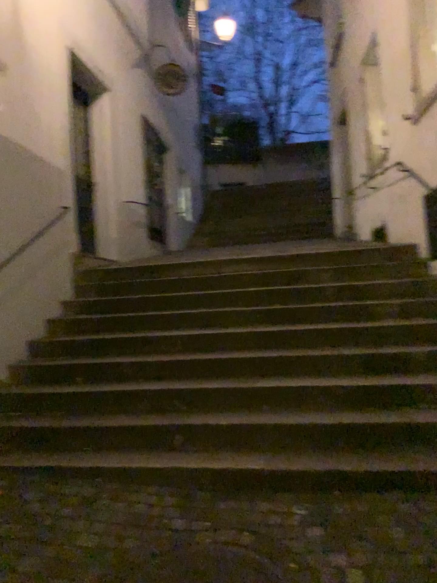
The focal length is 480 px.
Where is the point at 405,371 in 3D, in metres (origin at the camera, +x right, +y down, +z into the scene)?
(1.30, 0.60, 3.32)

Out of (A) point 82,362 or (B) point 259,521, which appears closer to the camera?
(B) point 259,521

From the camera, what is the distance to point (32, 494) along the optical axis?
258cm

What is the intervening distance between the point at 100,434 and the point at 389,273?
2.85 metres

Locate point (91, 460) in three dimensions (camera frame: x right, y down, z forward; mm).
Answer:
(-776, 1072, 2941)

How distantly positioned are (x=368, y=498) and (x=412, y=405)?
0.79m

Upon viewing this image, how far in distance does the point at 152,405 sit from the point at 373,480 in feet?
5.15

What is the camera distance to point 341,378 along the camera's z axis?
3.31m

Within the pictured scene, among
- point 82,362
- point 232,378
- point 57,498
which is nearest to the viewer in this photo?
point 57,498

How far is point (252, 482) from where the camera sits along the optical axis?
2.65m

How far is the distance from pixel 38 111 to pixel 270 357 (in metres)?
3.12

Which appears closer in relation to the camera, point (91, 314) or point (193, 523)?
point (193, 523)

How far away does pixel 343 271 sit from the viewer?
4.66 meters

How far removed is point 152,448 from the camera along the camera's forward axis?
3.02m

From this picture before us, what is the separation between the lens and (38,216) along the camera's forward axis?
4.40 meters

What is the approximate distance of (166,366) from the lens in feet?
12.2

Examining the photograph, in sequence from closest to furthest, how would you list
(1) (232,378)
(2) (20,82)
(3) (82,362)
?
1. (1) (232,378)
2. (3) (82,362)
3. (2) (20,82)

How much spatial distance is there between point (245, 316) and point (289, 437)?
153 cm

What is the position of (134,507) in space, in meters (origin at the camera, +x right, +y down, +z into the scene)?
(-0.43, 1.15, 2.47)

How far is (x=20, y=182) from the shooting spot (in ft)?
13.6

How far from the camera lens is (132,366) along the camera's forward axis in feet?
12.4

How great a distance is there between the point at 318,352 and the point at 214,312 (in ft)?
3.84

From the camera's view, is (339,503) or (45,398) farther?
(45,398)
